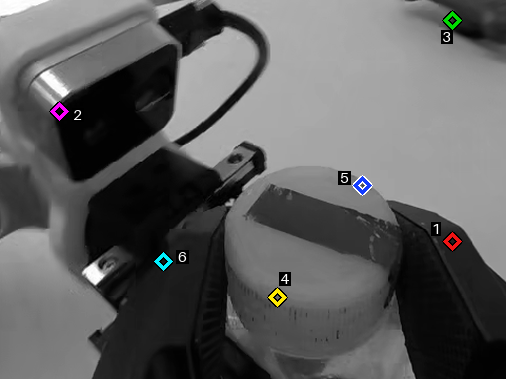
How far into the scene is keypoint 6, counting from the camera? 3.0 inches
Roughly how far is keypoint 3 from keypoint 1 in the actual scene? 24.7 inches
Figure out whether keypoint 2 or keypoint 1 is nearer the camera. keypoint 1
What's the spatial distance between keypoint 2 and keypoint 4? 2.8 inches
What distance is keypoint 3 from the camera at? 23.1 inches
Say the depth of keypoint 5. 3.7 inches
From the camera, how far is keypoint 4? 3.0 inches
